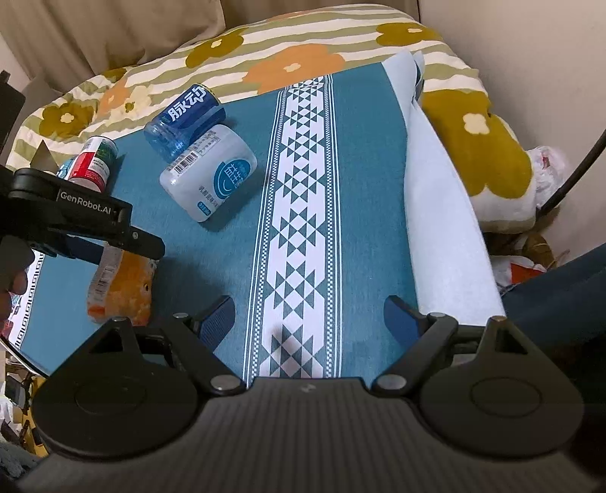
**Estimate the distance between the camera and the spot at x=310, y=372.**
Roughly 7 inches

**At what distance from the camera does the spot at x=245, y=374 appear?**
Roughly 7 inches

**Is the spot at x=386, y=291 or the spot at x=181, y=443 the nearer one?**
The spot at x=181, y=443

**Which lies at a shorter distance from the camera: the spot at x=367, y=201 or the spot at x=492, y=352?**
The spot at x=492, y=352

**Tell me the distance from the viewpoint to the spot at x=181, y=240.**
Roughly 10 inches

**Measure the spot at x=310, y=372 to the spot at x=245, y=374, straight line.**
Roughly 2 inches

